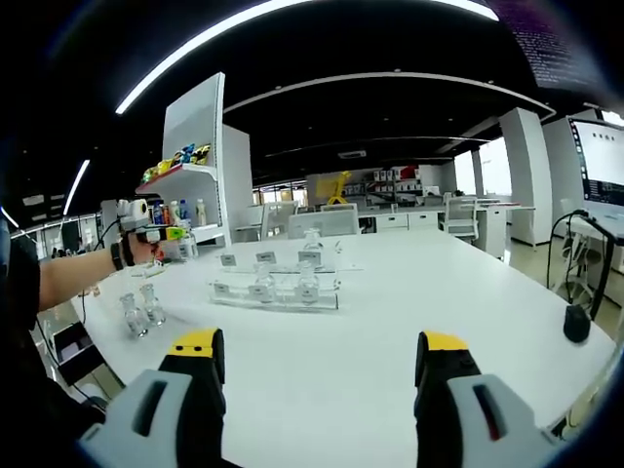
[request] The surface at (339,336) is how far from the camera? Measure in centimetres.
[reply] Somewhere near 30.9 centimetres.
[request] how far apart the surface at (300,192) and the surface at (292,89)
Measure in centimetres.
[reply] Straight line: 347.9 centimetres.
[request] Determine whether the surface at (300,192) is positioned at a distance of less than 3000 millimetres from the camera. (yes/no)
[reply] no
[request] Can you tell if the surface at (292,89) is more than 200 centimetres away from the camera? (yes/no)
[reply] yes
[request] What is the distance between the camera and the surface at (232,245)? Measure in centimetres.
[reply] Looks like 136.0 centimetres.
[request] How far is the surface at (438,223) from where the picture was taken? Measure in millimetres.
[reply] Its depth is about 2377 millimetres.
